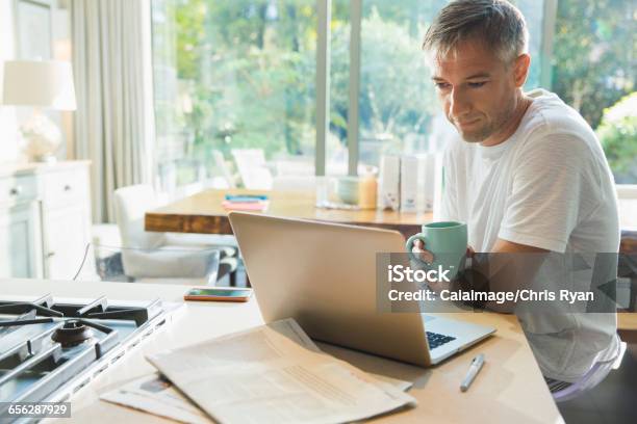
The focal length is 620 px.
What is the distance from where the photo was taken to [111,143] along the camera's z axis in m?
5.40

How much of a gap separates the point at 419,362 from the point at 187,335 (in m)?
0.38

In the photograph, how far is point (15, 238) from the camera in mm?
3477

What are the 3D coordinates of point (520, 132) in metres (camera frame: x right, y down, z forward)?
(0.43, -0.17, 1.32)

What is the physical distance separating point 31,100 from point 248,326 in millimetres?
3155

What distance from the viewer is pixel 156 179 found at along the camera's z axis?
5.57 m

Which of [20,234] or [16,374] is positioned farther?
[20,234]

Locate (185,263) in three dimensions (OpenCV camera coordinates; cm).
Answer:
(-48, 19, 225)

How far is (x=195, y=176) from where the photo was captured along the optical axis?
5.64 m

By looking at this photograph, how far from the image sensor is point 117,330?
917 mm

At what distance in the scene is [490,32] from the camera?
1.27 meters

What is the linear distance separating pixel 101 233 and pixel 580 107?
3.99 metres

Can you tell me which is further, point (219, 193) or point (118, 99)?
point (118, 99)

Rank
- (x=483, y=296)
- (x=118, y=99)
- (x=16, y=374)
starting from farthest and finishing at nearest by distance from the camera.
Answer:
1. (x=118, y=99)
2. (x=483, y=296)
3. (x=16, y=374)

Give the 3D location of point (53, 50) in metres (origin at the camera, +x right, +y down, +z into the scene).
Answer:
(-2.17, -1.33, 5.08)

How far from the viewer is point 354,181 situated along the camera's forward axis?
2.91 meters

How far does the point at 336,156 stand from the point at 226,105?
1.08 metres

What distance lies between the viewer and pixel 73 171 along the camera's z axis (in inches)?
159

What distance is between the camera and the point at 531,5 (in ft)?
15.8

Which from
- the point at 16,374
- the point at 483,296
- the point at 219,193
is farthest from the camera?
the point at 219,193

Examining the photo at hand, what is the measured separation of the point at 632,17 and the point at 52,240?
4465 millimetres

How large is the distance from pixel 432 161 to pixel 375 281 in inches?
80.7
